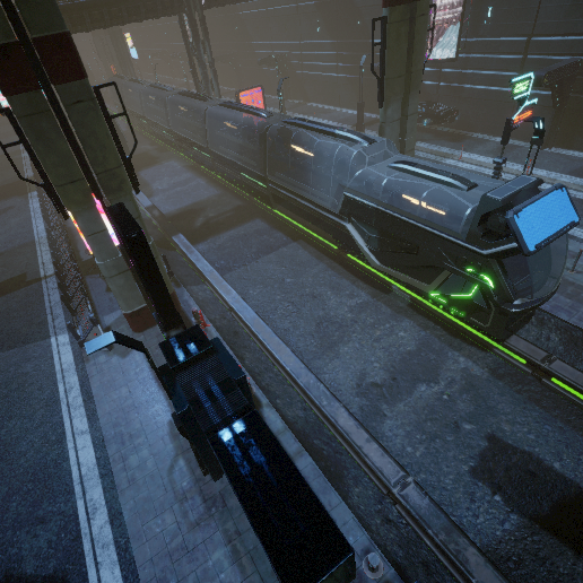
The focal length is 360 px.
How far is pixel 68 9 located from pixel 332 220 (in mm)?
24132

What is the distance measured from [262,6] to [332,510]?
50078 millimetres

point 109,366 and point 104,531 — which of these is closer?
point 104,531

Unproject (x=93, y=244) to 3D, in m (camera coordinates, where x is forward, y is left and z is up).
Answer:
(12.19, 6.92, 1.64)

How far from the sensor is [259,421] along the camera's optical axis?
23.2 feet

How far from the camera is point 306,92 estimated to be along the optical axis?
41830 millimetres

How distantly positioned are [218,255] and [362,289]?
28.5 ft

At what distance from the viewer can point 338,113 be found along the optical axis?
36843mm

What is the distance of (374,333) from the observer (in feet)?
49.3

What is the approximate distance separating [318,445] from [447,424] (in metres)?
4.20

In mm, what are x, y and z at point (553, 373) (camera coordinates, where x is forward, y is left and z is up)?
(12081, -8314, -2612)

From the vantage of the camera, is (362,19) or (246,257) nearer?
(246,257)

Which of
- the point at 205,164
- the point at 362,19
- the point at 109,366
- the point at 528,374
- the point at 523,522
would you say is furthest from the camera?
the point at 362,19

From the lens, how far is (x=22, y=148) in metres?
43.3

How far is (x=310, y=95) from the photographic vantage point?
1638 inches

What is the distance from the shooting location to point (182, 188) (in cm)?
2963

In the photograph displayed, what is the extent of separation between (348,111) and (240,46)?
2288 centimetres

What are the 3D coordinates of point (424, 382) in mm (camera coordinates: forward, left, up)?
(13051, -4634, -3198)

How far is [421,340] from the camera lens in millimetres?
14516

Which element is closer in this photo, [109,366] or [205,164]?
[109,366]

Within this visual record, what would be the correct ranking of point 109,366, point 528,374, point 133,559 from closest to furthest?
1. point 133,559
2. point 528,374
3. point 109,366

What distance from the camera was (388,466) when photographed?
10.3 meters

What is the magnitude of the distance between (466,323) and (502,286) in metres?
3.53
